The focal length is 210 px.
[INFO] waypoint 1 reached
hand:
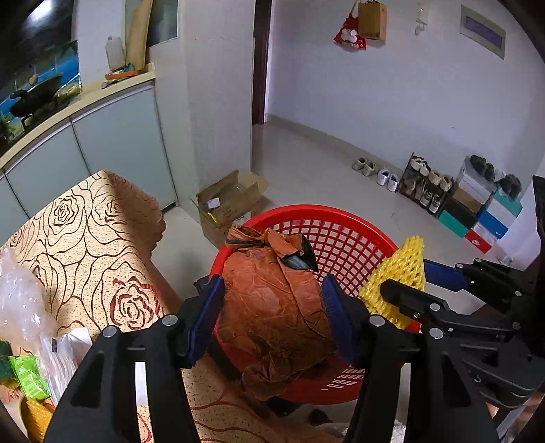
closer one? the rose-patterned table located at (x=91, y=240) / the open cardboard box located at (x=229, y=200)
The rose-patterned table
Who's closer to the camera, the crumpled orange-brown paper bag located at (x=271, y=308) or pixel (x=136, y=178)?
The crumpled orange-brown paper bag located at (x=271, y=308)
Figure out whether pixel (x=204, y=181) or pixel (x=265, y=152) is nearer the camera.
Pixel (x=204, y=181)
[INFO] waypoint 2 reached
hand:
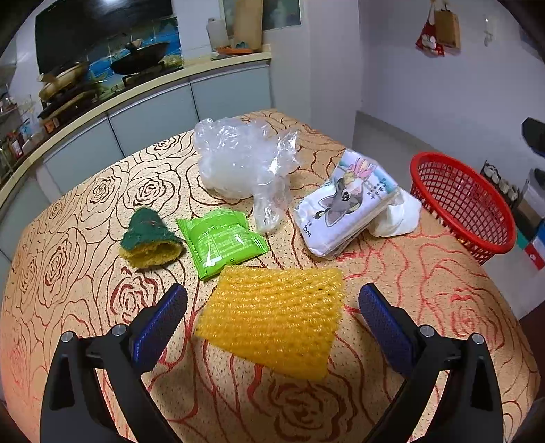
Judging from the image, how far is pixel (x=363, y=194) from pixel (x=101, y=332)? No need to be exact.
About 223 mm
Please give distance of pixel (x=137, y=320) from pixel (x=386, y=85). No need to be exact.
About 2322 mm
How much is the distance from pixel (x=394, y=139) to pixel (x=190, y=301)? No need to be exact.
About 2168 mm
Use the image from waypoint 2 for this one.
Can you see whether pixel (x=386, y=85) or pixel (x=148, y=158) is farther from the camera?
Pixel (x=386, y=85)
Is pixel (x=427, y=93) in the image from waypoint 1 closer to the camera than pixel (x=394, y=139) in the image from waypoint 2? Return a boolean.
True
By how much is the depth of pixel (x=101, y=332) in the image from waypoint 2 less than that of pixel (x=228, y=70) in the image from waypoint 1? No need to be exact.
525 mm
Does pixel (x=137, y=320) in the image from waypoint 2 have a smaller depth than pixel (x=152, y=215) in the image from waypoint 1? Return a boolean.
True
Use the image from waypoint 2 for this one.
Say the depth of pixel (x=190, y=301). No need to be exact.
About 137 mm
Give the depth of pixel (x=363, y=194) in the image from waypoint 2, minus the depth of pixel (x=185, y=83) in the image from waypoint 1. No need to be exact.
-430 mm
